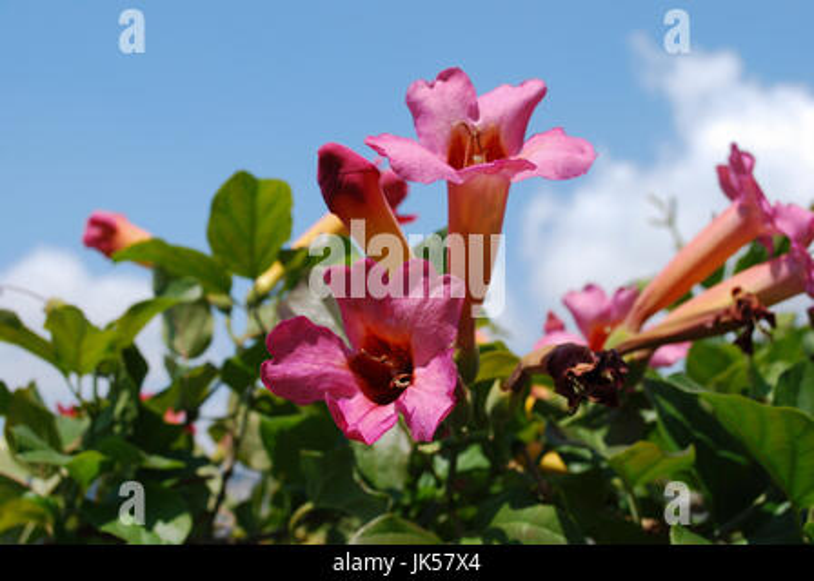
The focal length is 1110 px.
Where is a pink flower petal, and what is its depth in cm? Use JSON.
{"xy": [398, 305], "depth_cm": 29.4}
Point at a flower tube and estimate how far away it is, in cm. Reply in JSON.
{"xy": [478, 164], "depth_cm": 32.1}
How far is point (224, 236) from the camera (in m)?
0.424
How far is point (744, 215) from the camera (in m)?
0.386
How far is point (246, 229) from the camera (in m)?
0.422
